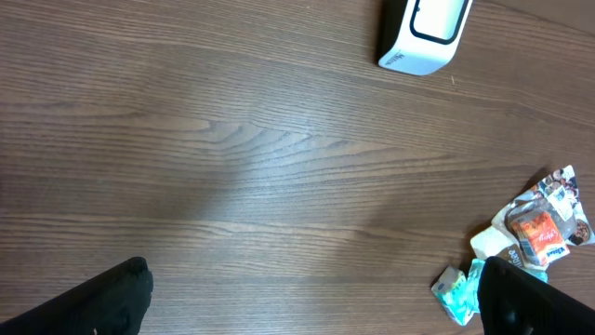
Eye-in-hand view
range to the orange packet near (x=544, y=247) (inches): 18
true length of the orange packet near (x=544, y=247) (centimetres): 8
